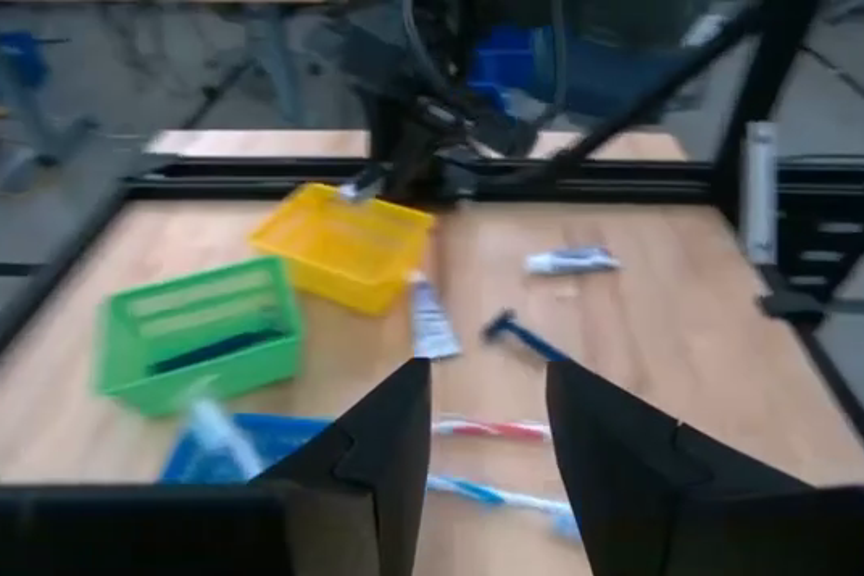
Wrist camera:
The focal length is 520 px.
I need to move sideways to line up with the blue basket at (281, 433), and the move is 12.1 cm left.
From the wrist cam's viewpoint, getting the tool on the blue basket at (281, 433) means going down.
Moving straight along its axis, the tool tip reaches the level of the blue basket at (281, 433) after 20.3 cm.
